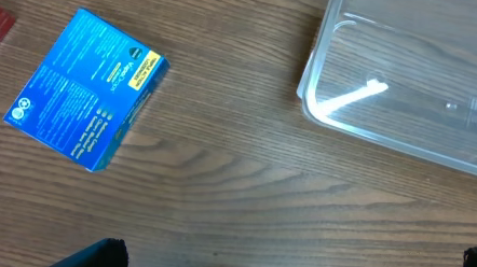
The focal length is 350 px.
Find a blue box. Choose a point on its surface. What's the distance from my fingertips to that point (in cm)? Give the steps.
Where the fingertips would meet: at (288, 259), depth ≈ 9.5 cm
Blue box: at (93, 82), depth ≈ 28.5 cm
Forward = object depth − fingertip depth = 28.5 − 9.5 = 19.0 cm
Right of the fingertips ≈ -16.2 cm
Down from the fingertips ≈ -7.7 cm
Total distance = √(forward² + right² + down²) = √(19.0² + (-16.2)² + (-7.7)²) = 26.1 cm
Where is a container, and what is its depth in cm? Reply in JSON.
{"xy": [458, 75], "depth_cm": 35.7}
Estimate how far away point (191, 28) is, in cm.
32.4
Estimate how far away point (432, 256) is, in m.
0.349
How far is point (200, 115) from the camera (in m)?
0.323
